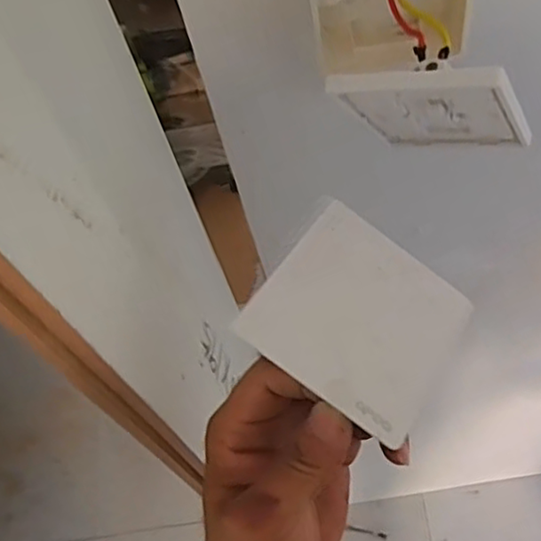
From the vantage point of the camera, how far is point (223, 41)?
1.330 ft

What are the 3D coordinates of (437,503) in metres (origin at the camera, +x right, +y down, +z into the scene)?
(0.388, 0.541, 1.403)

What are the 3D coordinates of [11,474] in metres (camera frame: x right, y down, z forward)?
(-0.605, 0.491, 1.562)

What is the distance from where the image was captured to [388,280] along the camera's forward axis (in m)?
0.293

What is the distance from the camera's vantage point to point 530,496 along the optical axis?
1382 millimetres

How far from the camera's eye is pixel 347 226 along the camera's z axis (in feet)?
0.987

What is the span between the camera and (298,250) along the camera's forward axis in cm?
28.7

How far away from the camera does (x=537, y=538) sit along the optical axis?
4.400 ft

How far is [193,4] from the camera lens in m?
0.385

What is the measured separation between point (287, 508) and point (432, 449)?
127.4 centimetres

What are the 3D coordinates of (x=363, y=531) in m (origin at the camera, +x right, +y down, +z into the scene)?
(0.212, 0.594, 1.385)

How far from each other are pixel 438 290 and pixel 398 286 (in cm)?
2.0

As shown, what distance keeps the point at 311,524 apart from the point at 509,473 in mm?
1297

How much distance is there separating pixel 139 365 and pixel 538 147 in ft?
3.672

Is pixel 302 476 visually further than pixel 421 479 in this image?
No

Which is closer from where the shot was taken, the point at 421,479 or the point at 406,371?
the point at 406,371

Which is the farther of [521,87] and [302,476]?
[521,87]

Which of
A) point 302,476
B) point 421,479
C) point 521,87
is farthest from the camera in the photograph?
point 421,479

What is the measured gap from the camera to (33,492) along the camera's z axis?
1.565 meters

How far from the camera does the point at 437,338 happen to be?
284mm

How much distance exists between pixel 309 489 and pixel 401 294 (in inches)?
3.83

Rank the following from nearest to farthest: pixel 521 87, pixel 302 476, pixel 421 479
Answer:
pixel 302 476, pixel 521 87, pixel 421 479

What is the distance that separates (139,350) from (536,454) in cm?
135.5
